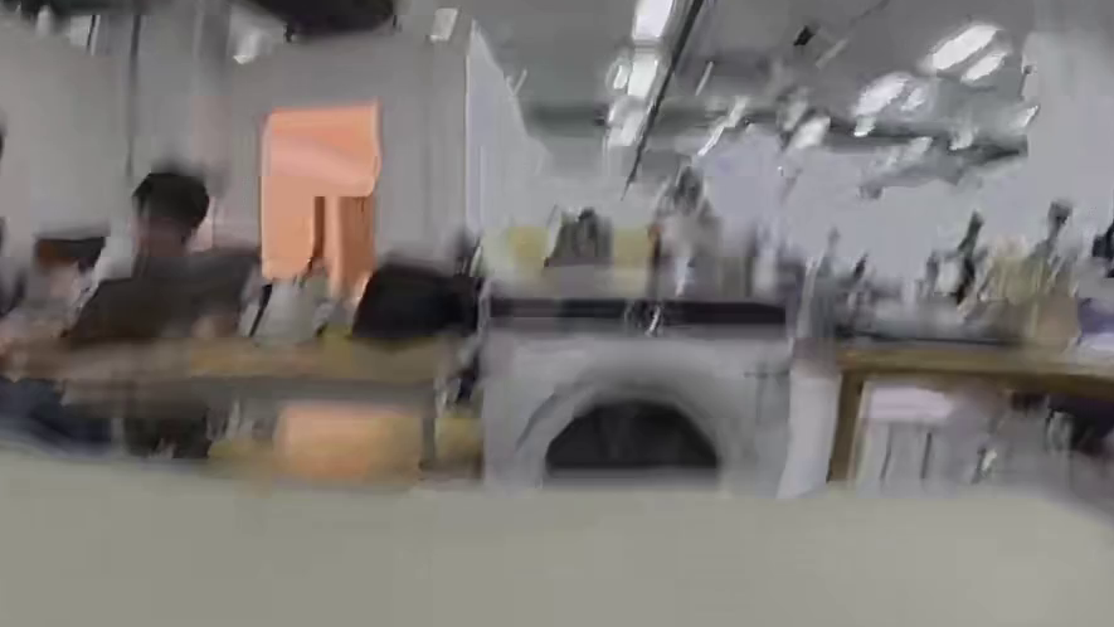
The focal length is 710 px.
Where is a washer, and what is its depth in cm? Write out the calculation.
Position in the image: (660, 388)
Opposite edges: (481, 388), (789, 397)
Size in pixels = sqrt((789 - 481)**2 + (397 - 388)**2) = 308 px
Real size ~ 58.4 cm
Depth = focal length * real size / size in pixels = 710 * 58.4 / 308 = 134.6 cm
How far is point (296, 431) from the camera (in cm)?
194.0
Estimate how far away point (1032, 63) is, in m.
4.804
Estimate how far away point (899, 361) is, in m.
1.214
